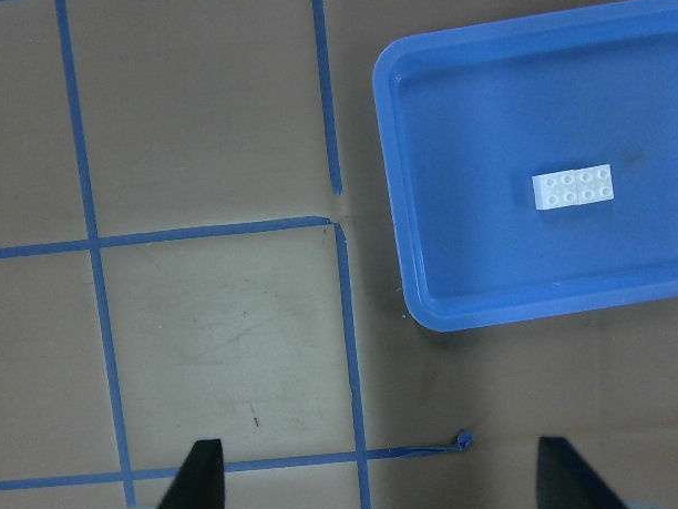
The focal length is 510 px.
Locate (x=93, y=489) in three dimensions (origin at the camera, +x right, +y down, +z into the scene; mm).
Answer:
(-255, 244, 533)

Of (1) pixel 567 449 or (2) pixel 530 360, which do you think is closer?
(1) pixel 567 449

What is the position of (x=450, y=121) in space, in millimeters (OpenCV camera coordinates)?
(106, -127, 487)

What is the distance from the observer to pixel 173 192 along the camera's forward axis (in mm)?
503

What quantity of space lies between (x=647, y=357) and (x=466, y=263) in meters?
0.205

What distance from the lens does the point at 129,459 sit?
529mm

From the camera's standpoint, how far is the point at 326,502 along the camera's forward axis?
52.8 cm

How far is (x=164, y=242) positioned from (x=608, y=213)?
43.3 cm

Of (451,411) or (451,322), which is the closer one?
(451,322)

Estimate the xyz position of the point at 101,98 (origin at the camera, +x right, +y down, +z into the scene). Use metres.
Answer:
(-0.229, -0.151, 0.496)

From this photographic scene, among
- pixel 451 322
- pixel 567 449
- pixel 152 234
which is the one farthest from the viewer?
pixel 152 234

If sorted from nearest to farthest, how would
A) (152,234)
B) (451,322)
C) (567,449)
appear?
(567,449) → (451,322) → (152,234)

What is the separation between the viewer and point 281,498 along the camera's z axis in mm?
529

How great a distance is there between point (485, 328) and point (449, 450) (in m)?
0.131

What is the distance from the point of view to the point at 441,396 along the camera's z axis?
1.686 ft

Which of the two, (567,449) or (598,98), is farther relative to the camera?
(598,98)

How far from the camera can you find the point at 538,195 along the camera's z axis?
18.76 inches

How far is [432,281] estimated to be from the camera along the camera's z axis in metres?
0.501

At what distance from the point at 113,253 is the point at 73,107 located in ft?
0.479

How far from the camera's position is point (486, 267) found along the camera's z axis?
49.9 centimetres

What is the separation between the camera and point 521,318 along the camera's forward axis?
47.3 cm

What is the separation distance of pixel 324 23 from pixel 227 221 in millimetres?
209

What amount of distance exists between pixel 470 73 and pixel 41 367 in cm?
51.4
